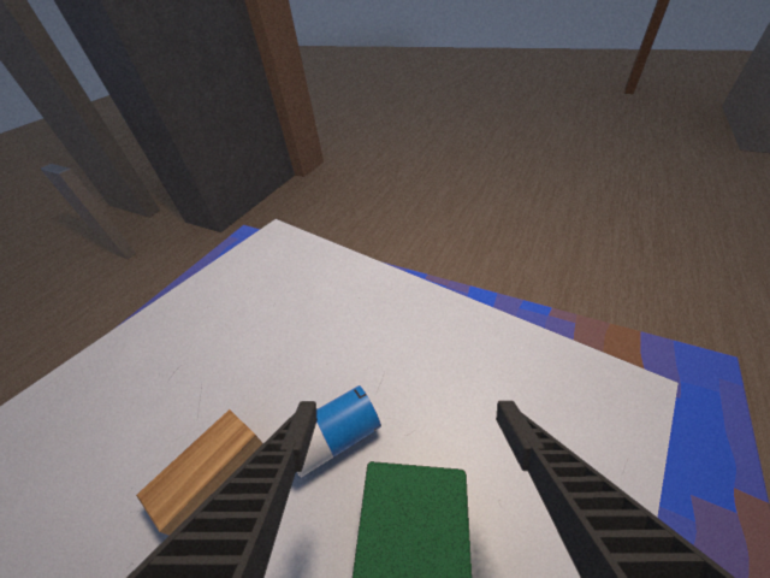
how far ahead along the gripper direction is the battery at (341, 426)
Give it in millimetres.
62 mm

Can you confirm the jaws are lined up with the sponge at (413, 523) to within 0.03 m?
no

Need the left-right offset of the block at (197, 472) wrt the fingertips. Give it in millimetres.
left: 130 mm

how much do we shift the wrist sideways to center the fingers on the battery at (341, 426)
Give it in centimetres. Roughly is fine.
left: 4 cm

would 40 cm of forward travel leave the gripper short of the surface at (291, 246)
no

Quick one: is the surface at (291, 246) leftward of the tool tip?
yes

